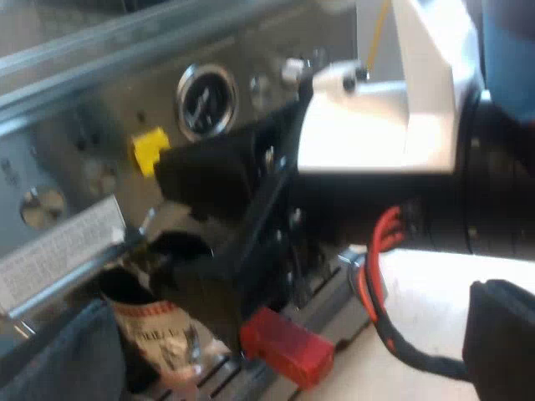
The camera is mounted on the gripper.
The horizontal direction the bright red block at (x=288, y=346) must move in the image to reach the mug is left.
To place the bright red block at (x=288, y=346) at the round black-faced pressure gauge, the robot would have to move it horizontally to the left in the image.
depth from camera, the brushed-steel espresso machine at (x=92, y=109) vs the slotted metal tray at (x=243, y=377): closer
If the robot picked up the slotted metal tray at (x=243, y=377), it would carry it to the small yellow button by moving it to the left in the frame.
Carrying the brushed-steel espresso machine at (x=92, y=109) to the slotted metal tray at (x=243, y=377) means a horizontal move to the right in the frame.
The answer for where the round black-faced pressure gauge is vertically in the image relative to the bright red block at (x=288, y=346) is up.
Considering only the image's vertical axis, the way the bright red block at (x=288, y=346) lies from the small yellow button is down.
